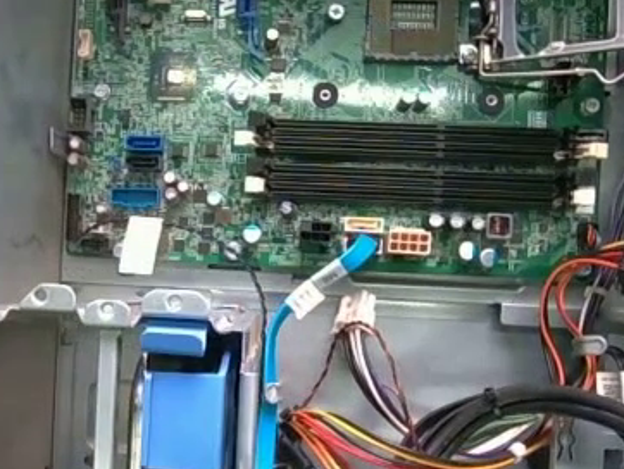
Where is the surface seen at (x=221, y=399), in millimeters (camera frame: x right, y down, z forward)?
(-24, 43, 174)

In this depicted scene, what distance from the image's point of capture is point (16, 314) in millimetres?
178

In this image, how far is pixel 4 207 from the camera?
251mm

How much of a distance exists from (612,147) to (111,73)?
0.234 metres

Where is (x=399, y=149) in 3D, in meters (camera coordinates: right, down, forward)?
(0.038, -0.038, 0.316)

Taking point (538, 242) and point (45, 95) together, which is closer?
point (45, 95)

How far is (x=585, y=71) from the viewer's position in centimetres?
31.1

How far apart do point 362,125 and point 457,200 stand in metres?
0.054

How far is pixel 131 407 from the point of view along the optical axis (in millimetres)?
181

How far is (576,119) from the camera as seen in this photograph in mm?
324

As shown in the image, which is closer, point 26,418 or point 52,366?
point 26,418

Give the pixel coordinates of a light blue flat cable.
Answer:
[304, 307]

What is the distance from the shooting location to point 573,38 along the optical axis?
1.072 feet

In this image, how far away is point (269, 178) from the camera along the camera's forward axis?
0.310 metres

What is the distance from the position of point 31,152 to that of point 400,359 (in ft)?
0.625

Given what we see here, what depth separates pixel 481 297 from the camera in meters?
0.328

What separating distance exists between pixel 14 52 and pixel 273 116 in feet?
0.381

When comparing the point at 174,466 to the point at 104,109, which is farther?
the point at 104,109
